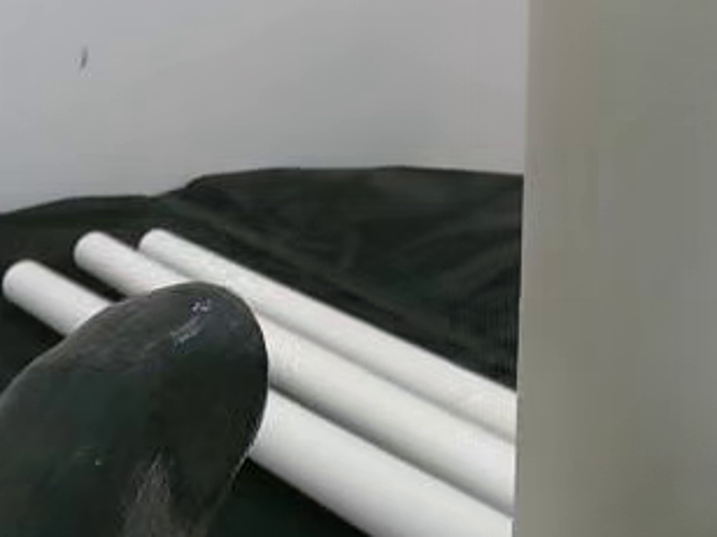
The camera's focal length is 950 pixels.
Give me the range from the camera to the surface at (657, 161). Measure in cm. Answer in JSON. Answer: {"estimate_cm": 7.0}
what is distance of the surface at (480, 507) to the camera
Measure in cm. Answer in JSON. Answer: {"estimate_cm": 35.6}
From this vantage point, how far off is the surface at (57, 196) in cm? Answer in JSON. Answer: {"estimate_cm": 60.6}
Say which is nearer to the lens: the surface at (194, 493) or the surface at (371, 75). Answer in JSON. Answer: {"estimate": "surface at (194, 493)"}
Work out how far the surface at (604, 514) is from the camera's viewpoint. Measure in cm. Answer in JSON. Answer: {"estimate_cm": 8.6}
What's the range from the camera to the surface at (673, 326) in cm? Answer in JSON. Answer: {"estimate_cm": 7.5}
how far is it the surface at (480, 507) to the surface at (194, 493)
Measure in cm. Answer in JSON. Answer: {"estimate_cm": 29.0}
